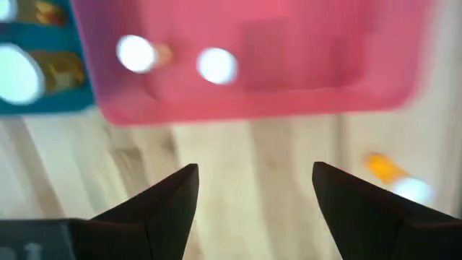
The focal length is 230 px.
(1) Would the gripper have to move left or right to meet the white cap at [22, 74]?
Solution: left
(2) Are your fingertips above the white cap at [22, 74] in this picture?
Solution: no
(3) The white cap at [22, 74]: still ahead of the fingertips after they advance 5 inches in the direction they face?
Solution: no
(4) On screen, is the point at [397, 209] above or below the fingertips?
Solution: below
